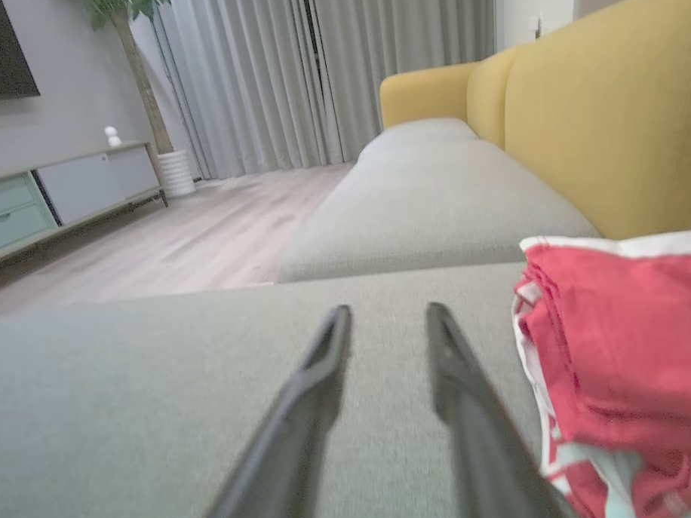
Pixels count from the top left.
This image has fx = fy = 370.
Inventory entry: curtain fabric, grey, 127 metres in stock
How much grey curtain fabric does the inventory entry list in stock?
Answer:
The entry lists 127 metres of grey curtain fabric.
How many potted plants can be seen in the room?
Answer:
There is one potted plant.
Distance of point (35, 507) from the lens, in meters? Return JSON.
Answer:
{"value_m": 0.217}
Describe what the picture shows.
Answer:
The picture shows a living room seen from over a sofa with grey seats and a yellow back, with folded red and white fabric on the right, a low cabinet and potted plant on the left, and grey curtains behind.
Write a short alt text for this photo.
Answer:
A gripper reaches over a grey sofa seat beside a folded red and white cloth.
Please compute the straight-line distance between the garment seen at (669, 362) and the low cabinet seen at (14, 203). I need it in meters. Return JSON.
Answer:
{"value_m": 2.606}
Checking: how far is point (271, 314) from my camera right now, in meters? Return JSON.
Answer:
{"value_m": 0.384}
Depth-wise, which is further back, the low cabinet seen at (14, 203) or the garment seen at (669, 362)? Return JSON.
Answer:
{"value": "low cabinet"}
